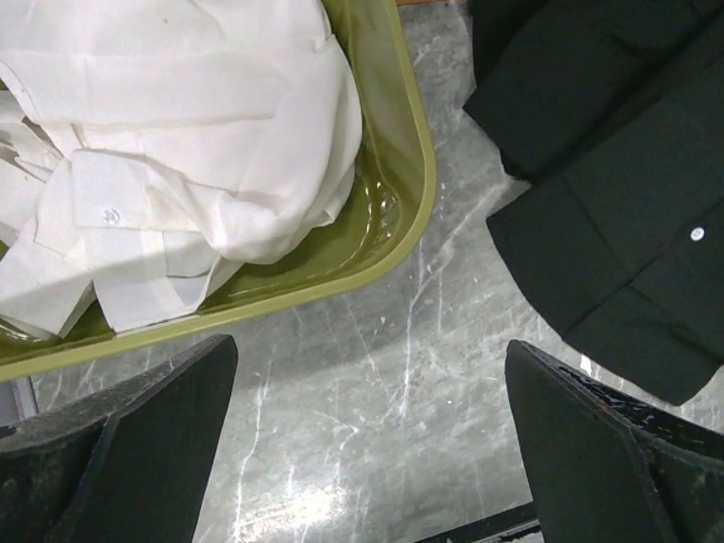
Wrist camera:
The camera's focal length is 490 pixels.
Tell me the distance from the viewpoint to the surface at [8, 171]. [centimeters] about 37.4 cm
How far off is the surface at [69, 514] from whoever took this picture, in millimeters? about 71 mm
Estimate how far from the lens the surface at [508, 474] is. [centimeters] about 47.3 cm
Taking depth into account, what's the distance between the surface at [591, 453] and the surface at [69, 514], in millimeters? about 88 mm
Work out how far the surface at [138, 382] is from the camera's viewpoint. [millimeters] about 108 mm
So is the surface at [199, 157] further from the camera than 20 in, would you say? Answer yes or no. no
